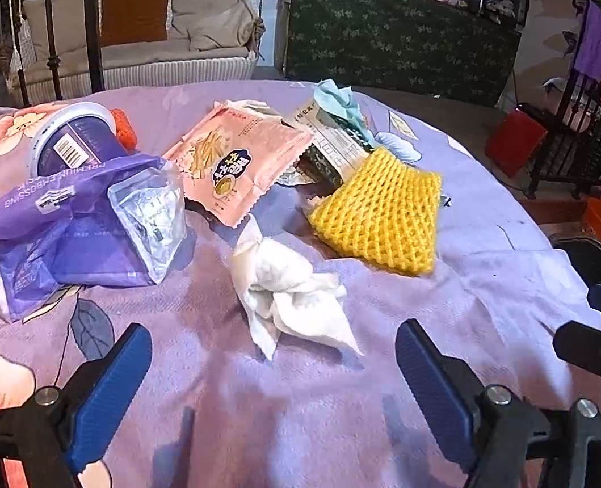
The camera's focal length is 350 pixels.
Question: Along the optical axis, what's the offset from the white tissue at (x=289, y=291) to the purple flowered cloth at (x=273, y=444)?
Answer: Around -0.044 meters, I think.

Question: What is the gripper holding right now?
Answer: Nothing, its jaws are open.

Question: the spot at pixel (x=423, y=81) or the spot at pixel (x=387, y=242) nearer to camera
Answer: The spot at pixel (x=387, y=242), by the look of it.

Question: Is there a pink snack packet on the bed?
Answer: Yes, a pink packet is lying among the other items.

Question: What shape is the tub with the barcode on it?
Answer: It is a round tub with a circular rim.

